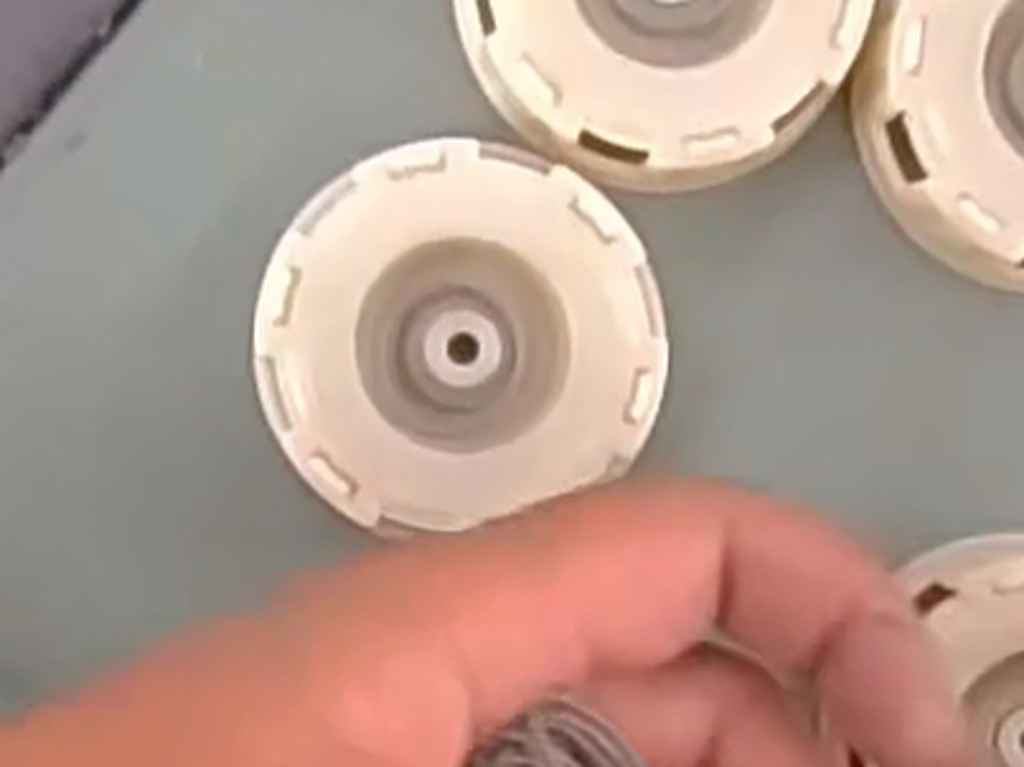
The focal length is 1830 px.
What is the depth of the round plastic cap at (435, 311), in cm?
28.4
